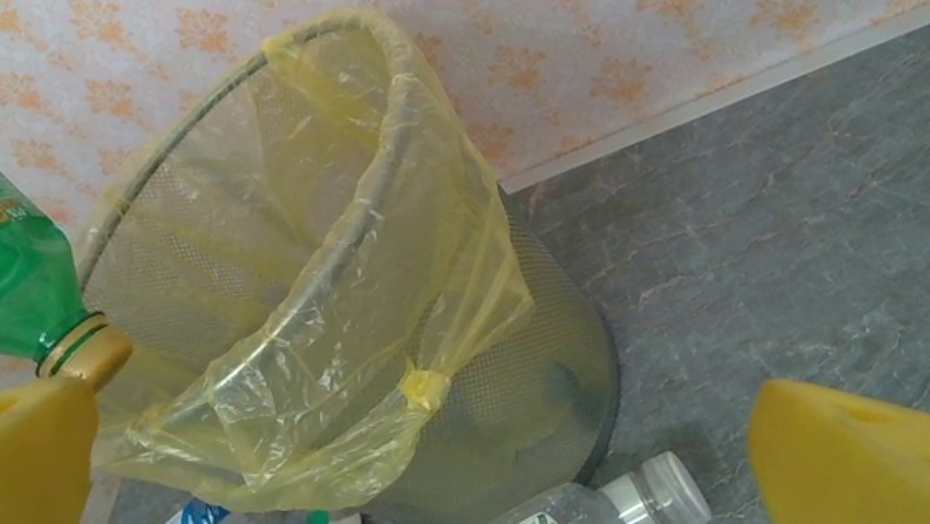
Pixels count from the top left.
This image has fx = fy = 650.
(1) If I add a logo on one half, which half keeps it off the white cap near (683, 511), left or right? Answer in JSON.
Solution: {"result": "left"}
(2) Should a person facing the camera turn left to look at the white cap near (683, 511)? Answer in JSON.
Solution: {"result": "yes"}
